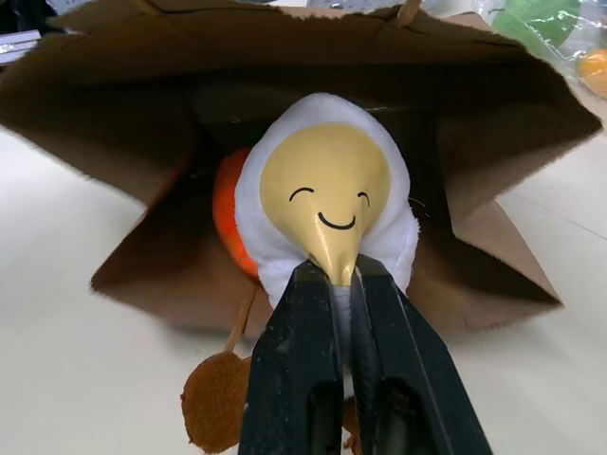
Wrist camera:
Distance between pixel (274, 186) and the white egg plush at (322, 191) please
0.017 m
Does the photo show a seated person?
no
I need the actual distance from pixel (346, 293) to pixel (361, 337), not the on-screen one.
0.013 m
